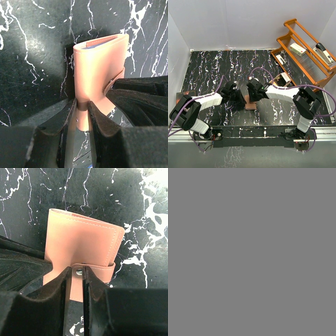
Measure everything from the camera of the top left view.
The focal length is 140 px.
By how much should the gripper move forward to bring its tips level with the blue credit card at [99, 44]? Use centimeters. Answer in a sentence.
Projected onto the approach axis, the distance from the fingertips to the blue credit card at [99, 44] comes to 3.1 centimeters.
Is the target, the blue credit card at [99, 44], left or right of where the fingers are? Answer in a sentence.
Relative to the gripper, the blue credit card at [99, 44] is on the right.
Robot, how far forward along the approach axis is the card holder at [96, 66] from your fingertips? Use centimeters. Answer in a sentence.
The gripper's remaining advance to be level with the card holder at [96, 66] is 1.5 centimeters.
For the next grasp on the card holder at [96, 66], shift left or shift right? Answer in a sentence.
For alignment with the card holder at [96, 66], the direction of travel is right.
